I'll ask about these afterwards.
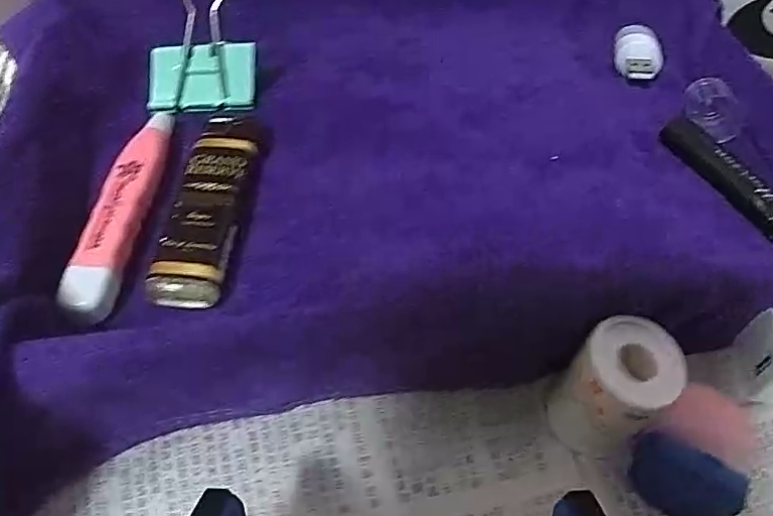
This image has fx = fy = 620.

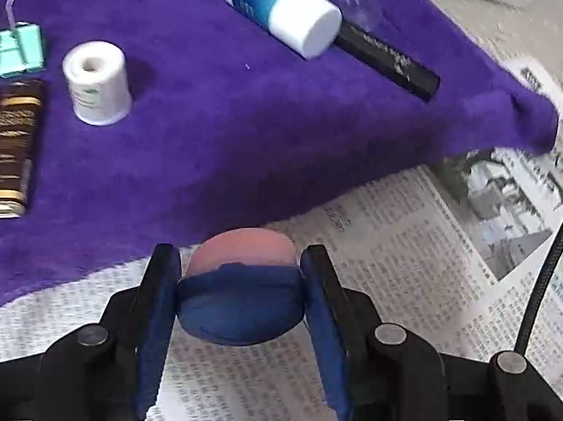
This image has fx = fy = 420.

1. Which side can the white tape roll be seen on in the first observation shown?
right
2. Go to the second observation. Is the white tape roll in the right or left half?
left
